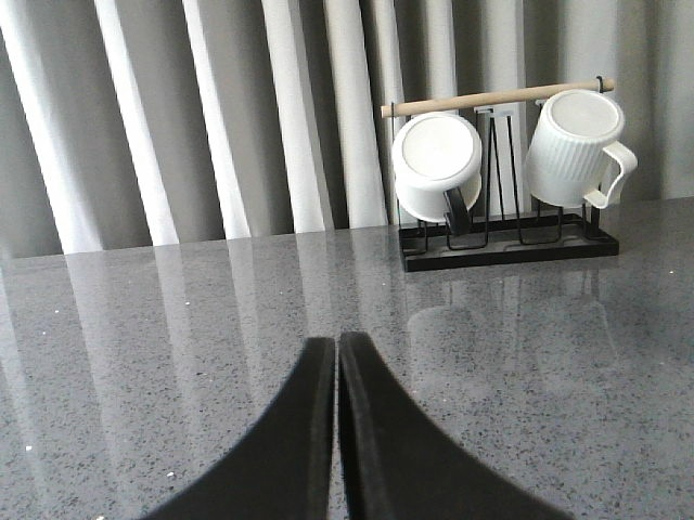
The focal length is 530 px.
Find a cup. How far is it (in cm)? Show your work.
Location: (575, 146)
Opposite edges: (566, 206), (603, 95)
Size in pixels = sqrt((603 - 566)^2 + (206 - 95)^2) = 117 px
Physical size: about 11.8 cm
Depth = focal length * physical size / size in pixels = 530 * 11.8 / 117 = 53.5 cm
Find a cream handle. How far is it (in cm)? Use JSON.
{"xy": [625, 157], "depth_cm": 50.4}
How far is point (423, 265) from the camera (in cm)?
58.6
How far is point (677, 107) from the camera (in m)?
0.736
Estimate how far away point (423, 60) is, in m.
0.729
